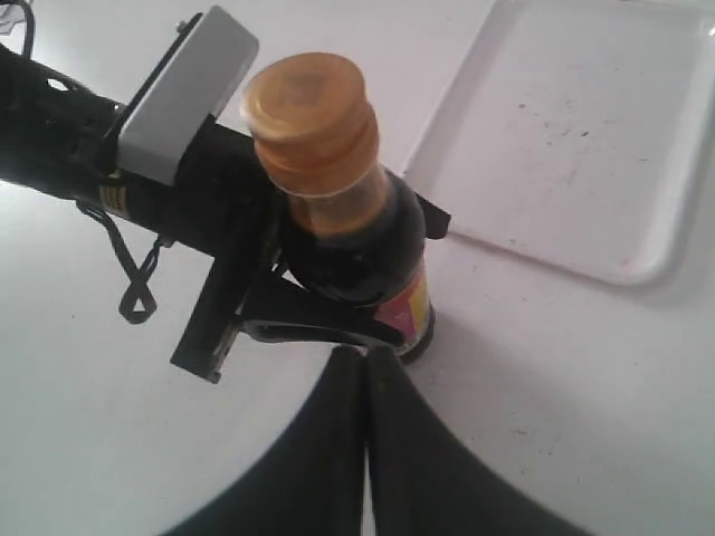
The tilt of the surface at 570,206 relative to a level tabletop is 2°.
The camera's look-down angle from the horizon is 63°.
